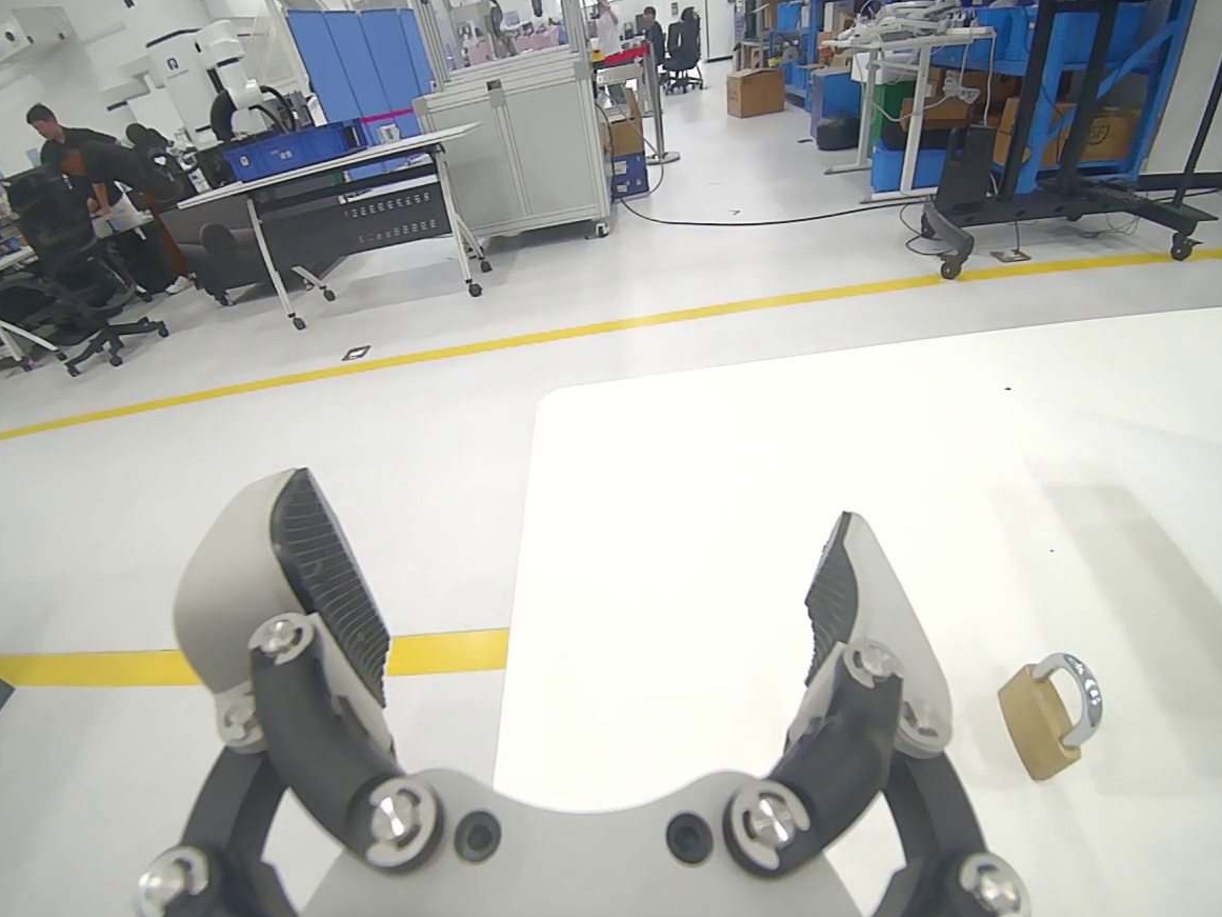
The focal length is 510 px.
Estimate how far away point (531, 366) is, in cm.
203.4
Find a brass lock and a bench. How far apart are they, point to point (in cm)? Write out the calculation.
Brass lock: pixel (1040, 726), depth ≈ 22.0 cm
Bench: pixel (778, 460), depth ≈ 40.1 cm
Difference in the image plane ≈ 14.7 cm
Depth difference = 40.1 - 22.0 = 18.1 cm
Distance = √(difference in the image plane² + depth difference²) = √(14.7² + 18.1²) = 23.3 cm
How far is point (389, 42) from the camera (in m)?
5.948
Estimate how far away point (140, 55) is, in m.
2.788
